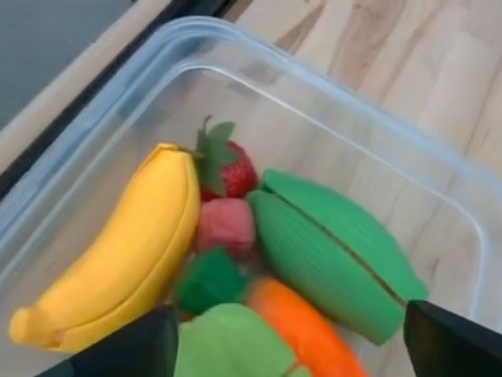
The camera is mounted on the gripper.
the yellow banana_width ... 3.3 cm.
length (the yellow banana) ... 8.7 cm.
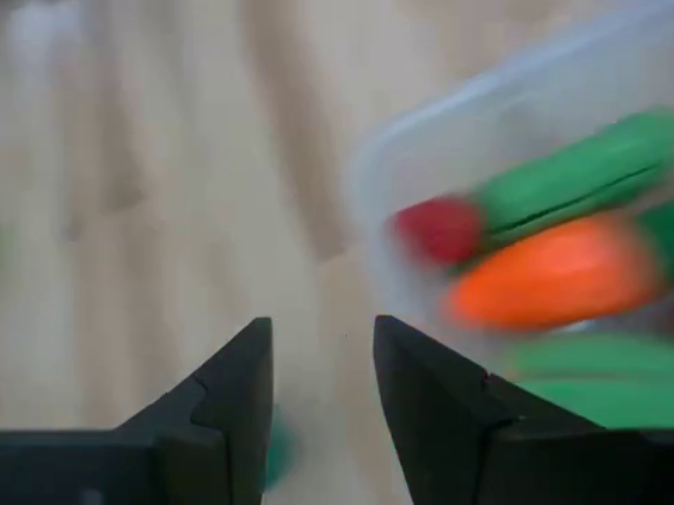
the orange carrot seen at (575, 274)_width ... 3.6 cm.
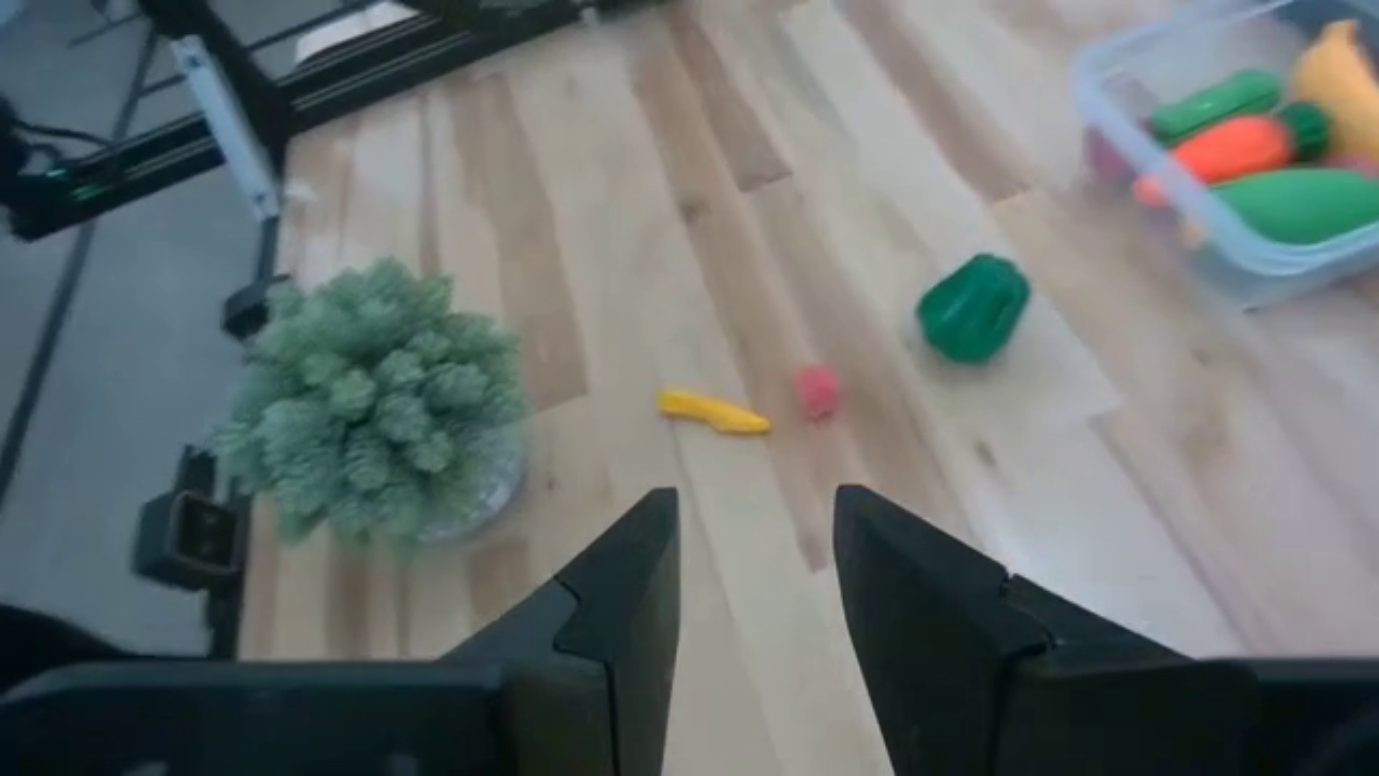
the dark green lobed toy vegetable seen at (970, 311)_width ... 5.4 cm.
